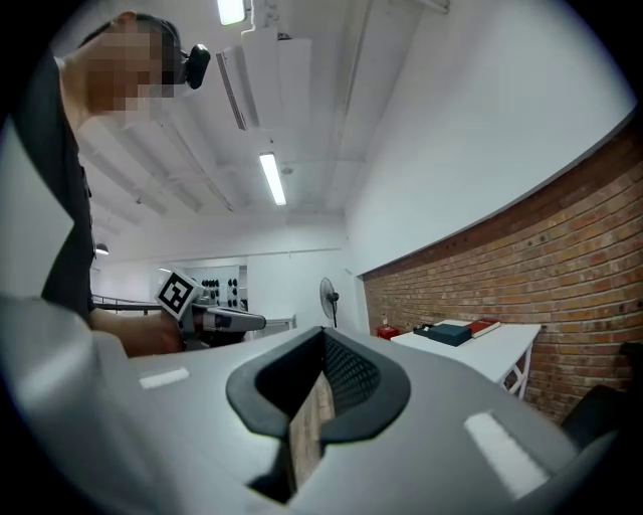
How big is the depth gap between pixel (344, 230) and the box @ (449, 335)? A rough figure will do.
10 feet
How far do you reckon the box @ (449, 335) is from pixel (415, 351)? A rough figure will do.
3 feet
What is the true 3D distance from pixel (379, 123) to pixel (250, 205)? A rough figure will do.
11 feet
